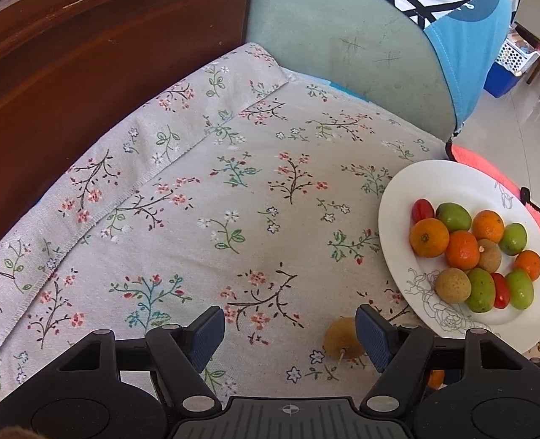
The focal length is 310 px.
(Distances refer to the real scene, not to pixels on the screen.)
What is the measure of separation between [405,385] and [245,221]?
19.2cm

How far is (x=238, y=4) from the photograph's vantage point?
330 mm

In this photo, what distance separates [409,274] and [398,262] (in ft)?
0.043

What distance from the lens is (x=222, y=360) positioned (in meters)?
0.181

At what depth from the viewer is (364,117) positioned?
1.187ft

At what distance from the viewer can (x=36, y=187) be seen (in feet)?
0.656

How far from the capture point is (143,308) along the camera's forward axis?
194mm

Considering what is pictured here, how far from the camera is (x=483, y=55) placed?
269 millimetres

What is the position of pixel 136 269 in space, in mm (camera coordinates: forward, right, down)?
(211, -96, 35)

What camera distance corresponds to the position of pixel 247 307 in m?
0.204

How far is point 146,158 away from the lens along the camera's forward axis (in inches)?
10.24

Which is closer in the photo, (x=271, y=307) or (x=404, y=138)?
(x=271, y=307)

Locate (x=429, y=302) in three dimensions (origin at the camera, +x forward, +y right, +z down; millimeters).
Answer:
(209, 119, 61)

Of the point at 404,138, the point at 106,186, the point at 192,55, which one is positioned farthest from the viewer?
the point at 404,138

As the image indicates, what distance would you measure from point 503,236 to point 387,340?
230 millimetres

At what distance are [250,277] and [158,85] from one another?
21.5cm

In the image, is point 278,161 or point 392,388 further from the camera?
point 278,161

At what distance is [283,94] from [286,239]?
0.212 m

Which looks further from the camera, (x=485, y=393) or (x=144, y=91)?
(x=144, y=91)

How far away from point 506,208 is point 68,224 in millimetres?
416

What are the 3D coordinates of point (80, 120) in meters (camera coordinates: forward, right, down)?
(0.216, -0.157, -0.083)

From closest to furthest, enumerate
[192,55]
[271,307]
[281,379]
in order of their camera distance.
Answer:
[281,379] < [271,307] < [192,55]

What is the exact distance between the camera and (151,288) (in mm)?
204
